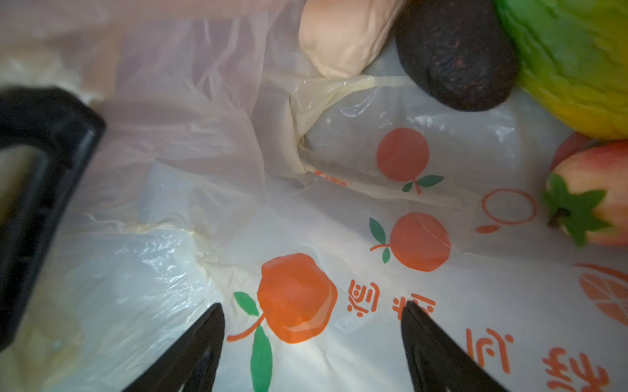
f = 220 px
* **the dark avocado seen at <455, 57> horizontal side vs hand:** Right.
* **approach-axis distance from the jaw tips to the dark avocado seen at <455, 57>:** 9.7cm.
